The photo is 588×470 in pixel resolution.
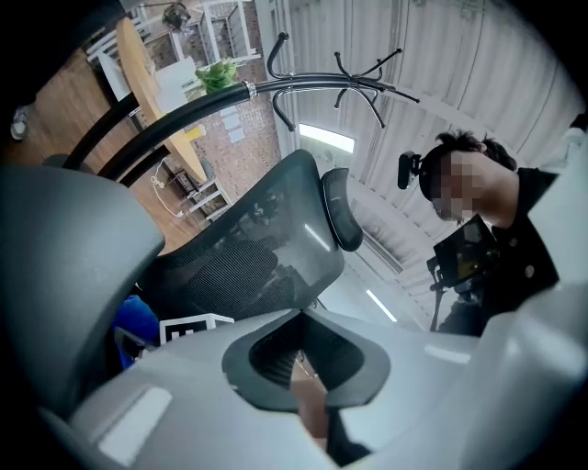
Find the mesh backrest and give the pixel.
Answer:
(266, 239)

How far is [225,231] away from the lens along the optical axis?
0.248 metres

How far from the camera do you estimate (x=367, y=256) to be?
291.7cm

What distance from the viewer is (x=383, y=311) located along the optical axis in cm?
335.3

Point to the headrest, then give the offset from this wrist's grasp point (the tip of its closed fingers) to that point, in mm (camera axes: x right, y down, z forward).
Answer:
(342,208), offset (157, -160, 391)

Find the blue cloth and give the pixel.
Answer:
(136, 324)

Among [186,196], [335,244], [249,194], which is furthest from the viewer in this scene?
[186,196]

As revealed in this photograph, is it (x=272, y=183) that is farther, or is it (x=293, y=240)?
(x=293, y=240)

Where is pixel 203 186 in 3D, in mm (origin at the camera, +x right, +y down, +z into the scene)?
(-1805, -964, 2256)

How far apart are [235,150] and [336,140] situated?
197.0 centimetres

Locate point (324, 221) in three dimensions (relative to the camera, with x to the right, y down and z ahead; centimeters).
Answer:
(8.8, -5.2, 45.5)

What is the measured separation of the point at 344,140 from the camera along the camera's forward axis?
1522mm

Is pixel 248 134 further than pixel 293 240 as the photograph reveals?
Yes

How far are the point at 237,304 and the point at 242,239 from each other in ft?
0.521

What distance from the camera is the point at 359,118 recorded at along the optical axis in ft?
5.306

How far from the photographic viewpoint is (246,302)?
0.309m

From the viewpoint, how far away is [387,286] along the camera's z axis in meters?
2.937

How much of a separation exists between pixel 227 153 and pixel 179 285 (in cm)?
296.6

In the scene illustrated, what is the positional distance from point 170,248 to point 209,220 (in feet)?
6.482

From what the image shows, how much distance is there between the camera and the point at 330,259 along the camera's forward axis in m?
0.510
